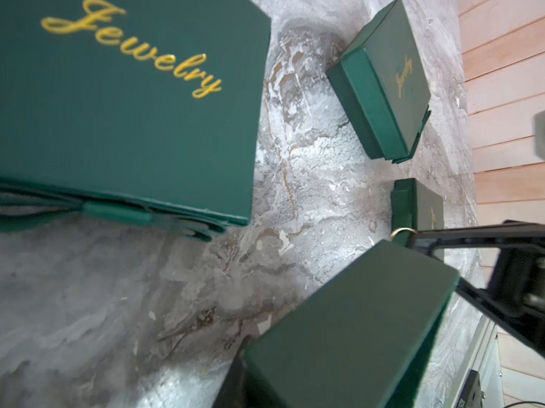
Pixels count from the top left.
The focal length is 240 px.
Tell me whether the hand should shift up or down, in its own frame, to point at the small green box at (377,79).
Shift up.
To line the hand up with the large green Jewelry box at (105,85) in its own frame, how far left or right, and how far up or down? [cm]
It's 4.7 centimetres left and 8.6 centimetres up.
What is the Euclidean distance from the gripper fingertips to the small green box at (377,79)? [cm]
Looks like 16.0 centimetres.
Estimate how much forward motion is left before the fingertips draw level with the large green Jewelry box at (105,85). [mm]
Roughly 7 millimetres.
